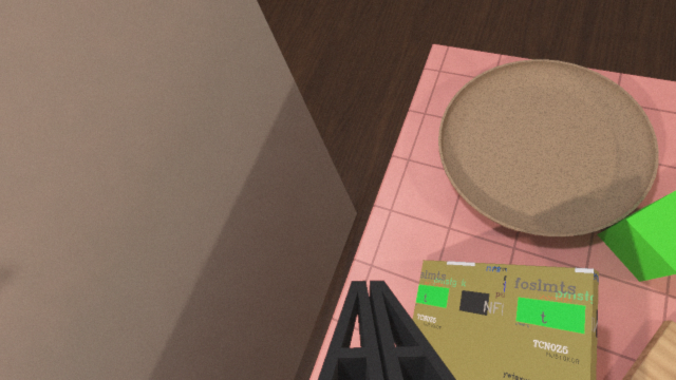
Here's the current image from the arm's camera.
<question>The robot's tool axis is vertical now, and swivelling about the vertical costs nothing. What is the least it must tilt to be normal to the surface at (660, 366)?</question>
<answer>around 0 degrees</answer>
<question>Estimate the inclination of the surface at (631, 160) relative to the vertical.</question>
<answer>around 65 degrees</answer>
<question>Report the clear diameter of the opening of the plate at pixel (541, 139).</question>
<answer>around 16.8 centimetres</answer>
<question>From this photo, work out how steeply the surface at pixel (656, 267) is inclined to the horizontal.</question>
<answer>around 90 degrees</answer>
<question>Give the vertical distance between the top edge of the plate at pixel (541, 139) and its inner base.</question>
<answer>around 1.6 centimetres</answer>
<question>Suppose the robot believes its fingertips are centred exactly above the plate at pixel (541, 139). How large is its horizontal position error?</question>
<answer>around 19.5 centimetres</answer>
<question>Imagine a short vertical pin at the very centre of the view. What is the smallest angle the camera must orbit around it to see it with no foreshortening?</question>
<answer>around 66 degrees</answer>
